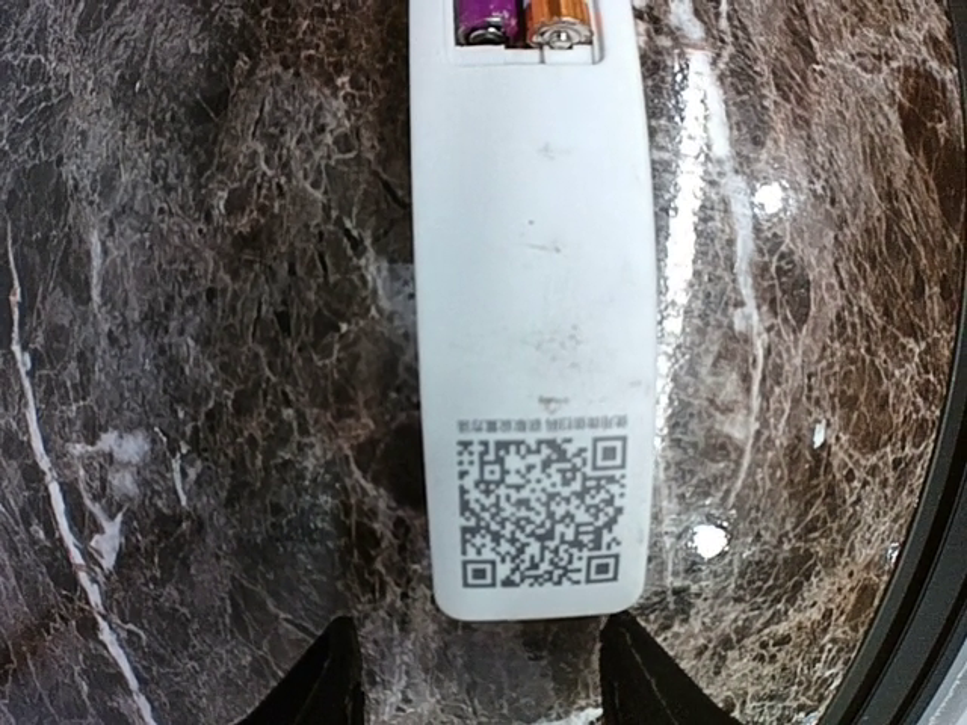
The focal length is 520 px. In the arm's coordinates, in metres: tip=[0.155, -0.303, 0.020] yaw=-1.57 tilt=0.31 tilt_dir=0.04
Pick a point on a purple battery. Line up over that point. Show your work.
Purple battery: pixel (485, 21)
Going straight down, the gripper lands at: (483, 615)
Gap right in the image ≈ 0.002 m
Gap up in the image ≈ 0.109 m
Image right, in the arm's axes = (cos(yaw), sin(yaw)) = (cos(-1.57), sin(-1.57)) = (0.001, -1.000)
Image up, in the arm's axes = (-sin(yaw), cos(yaw)) = (1.000, 0.001)
Move = gap right × image right + gap up × image up = 0.002 × (0.001, -1.000) + 0.109 × (1.000, 0.001) = (0.109, -0.002) m
Goal = tip + move = (0.155, -0.303) + (0.109, -0.002) = (0.264, -0.305) m
Distance to move = √(0.109² + (-0.002)²) = 0.109 m
Lined up before moving (within 0.02 m)? 0.109 ≥ 0.02, so no
